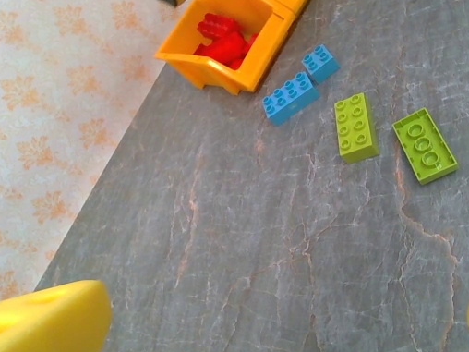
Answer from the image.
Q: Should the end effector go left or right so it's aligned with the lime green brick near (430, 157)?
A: Right for the lime green brick near (430, 157).
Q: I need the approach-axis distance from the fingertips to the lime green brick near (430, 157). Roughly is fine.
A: Still 0.20 m.
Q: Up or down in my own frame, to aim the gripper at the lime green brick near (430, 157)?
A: The gripper should go down.
